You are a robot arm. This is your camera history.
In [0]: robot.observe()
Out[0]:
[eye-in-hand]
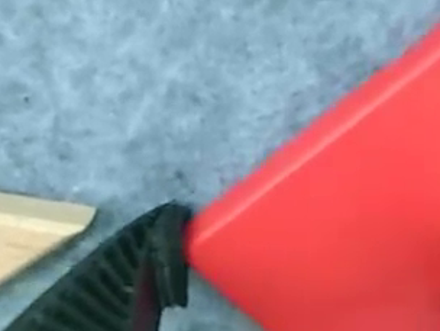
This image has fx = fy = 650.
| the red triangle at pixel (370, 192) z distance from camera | 10.3 cm |
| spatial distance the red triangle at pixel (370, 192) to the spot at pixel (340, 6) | 3.0 cm |
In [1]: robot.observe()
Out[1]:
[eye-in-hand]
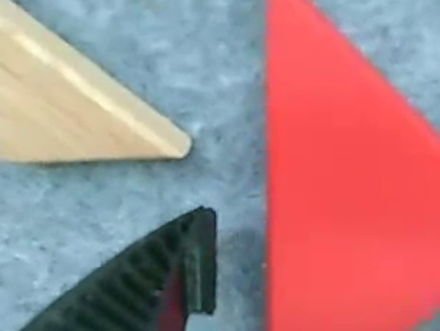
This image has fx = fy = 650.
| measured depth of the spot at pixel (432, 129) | 11.1 cm |
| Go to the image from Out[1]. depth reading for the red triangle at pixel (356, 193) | 11.5 cm |
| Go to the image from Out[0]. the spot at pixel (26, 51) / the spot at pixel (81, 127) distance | 1.5 cm |
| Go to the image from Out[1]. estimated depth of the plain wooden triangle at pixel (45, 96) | 11.2 cm |
